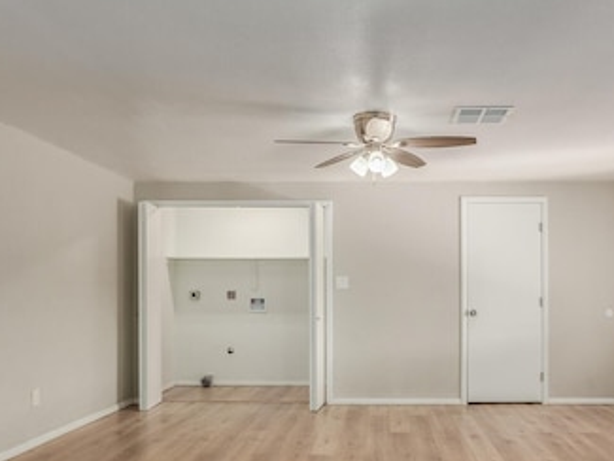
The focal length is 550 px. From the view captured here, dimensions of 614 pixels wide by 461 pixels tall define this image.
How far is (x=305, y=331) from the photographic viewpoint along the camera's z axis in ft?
23.5

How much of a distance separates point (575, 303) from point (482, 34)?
401cm

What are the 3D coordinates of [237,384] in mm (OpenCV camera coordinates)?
(-888, 2030, 7120)

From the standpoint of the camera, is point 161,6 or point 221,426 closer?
point 161,6

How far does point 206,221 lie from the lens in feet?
23.6

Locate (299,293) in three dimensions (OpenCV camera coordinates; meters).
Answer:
(-0.07, 0.85, 7.22)

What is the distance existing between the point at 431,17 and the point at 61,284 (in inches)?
149

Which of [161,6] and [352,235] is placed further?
[352,235]

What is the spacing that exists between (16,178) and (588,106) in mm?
4060

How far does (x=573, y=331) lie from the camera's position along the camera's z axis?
5497 millimetres

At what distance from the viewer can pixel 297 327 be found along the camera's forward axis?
7.16 m

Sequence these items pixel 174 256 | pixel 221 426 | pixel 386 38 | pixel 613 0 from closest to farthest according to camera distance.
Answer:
pixel 613 0, pixel 386 38, pixel 221 426, pixel 174 256

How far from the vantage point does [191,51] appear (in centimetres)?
284

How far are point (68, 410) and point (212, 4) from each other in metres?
3.86

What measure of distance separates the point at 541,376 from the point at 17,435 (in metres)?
4.83

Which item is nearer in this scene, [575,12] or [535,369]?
[575,12]

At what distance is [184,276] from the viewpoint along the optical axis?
745cm

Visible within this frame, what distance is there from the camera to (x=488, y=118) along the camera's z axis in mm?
3629

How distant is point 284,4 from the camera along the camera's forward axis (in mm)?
2357

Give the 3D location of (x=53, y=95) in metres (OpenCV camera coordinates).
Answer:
(-1.48, -0.78, 3.58)

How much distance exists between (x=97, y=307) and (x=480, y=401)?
13.0ft

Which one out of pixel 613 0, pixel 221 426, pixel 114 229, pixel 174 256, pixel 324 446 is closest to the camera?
pixel 613 0

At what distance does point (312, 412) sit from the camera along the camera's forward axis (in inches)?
210
